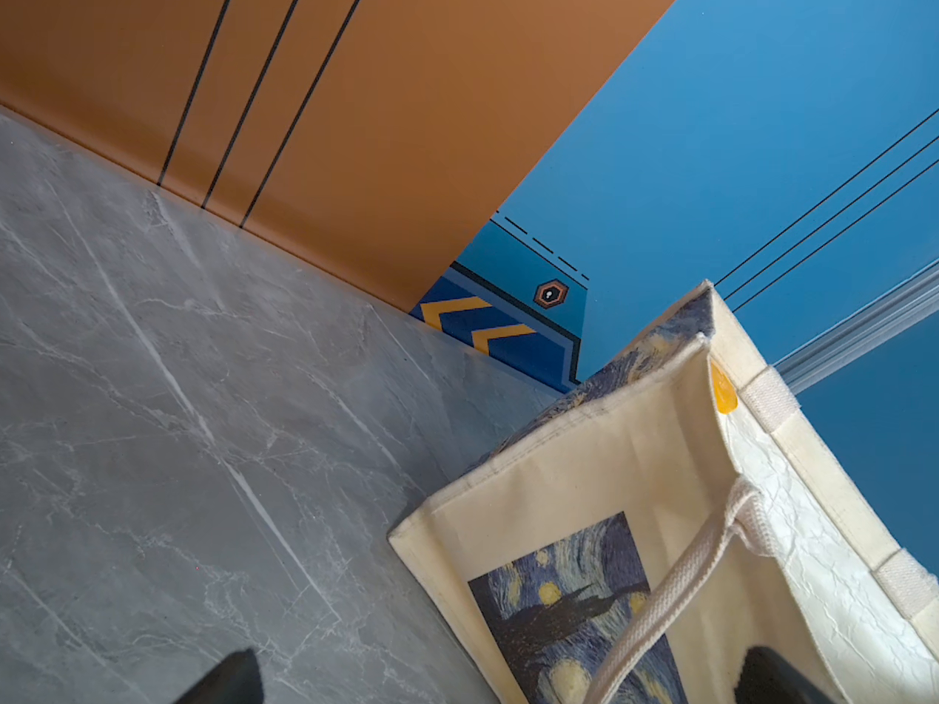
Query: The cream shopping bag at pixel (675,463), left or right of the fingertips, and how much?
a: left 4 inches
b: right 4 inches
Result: b
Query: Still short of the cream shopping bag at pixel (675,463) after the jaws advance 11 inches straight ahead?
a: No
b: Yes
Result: a
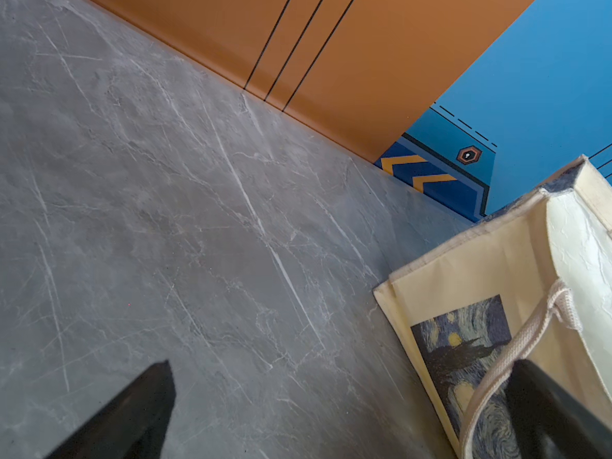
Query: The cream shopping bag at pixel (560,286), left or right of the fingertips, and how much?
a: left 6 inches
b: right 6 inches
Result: b
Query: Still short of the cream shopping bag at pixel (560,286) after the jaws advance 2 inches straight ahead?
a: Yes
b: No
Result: a
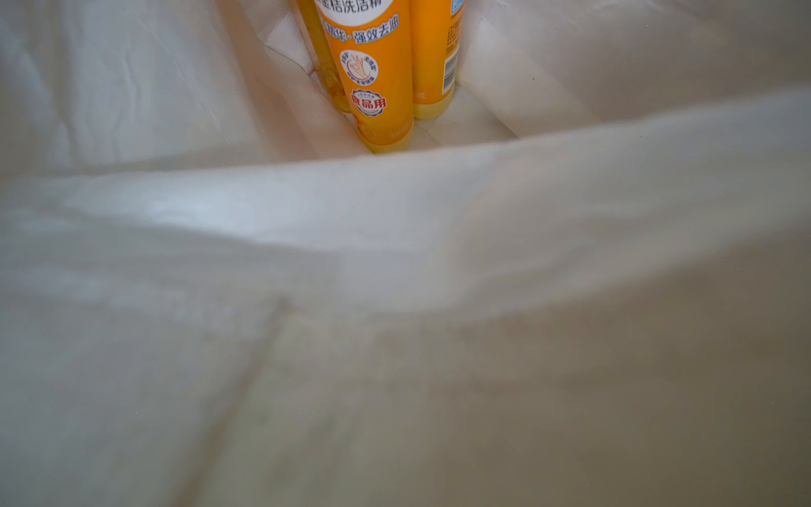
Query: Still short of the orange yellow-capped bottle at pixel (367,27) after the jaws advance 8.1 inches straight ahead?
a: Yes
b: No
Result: b
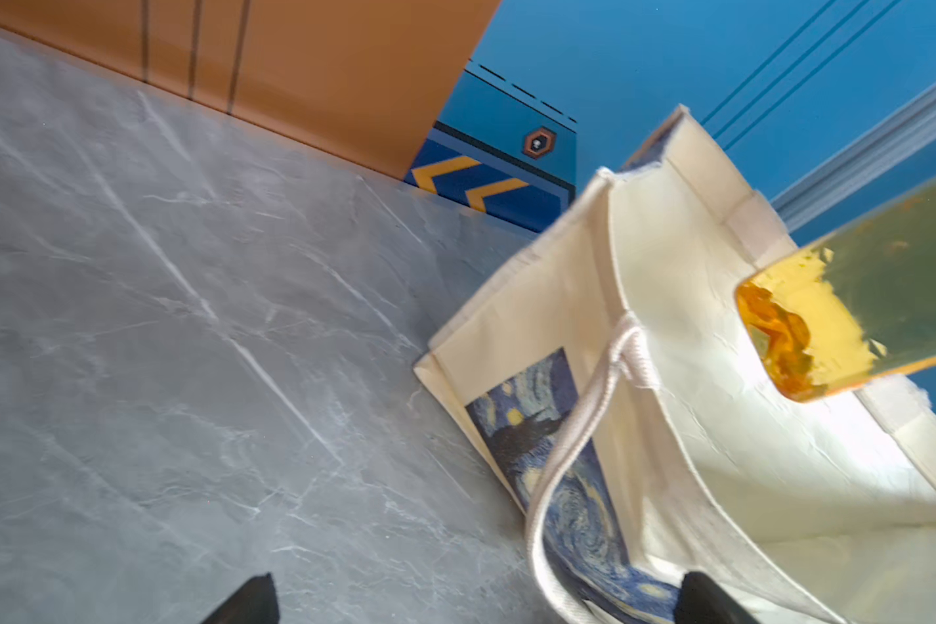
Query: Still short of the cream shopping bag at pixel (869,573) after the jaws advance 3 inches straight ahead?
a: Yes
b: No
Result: a
